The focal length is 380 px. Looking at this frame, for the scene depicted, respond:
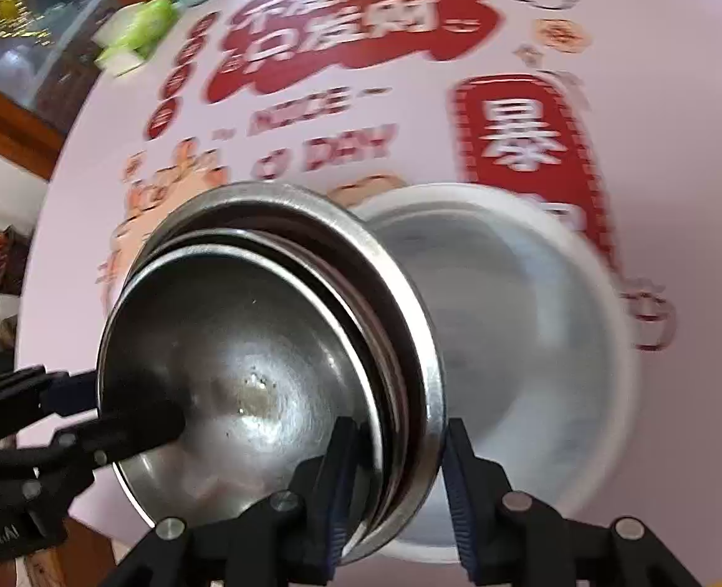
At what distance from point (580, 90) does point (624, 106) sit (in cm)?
3.8

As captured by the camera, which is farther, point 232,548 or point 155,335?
point 155,335

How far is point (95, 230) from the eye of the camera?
0.37m

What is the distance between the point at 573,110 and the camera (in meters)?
0.23

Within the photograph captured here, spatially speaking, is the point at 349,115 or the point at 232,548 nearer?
the point at 232,548

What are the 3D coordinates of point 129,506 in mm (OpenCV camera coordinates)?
(-226, 191, 270)

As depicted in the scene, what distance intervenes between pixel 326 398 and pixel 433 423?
0.125 ft

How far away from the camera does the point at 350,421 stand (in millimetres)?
106

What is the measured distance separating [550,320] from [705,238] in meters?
0.15

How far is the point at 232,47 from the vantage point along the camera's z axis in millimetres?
383

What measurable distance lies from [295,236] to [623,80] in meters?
0.31

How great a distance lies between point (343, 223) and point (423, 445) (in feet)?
0.24

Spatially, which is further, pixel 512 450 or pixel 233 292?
pixel 512 450

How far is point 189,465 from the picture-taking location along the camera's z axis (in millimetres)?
127

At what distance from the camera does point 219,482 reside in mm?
125

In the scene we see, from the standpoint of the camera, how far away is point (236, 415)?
0.13 metres

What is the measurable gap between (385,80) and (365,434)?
289mm

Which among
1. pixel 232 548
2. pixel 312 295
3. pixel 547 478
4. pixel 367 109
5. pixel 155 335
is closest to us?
pixel 232 548

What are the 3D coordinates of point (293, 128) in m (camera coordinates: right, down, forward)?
(-0.060, -0.142, 0.303)

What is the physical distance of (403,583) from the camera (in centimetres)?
18.9

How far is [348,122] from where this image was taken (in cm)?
28.7

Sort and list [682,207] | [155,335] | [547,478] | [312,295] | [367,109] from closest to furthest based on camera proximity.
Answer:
[312,295], [155,335], [547,478], [682,207], [367,109]

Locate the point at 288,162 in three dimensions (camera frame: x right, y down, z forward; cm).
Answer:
(-6.0, -10.7, 29.4)
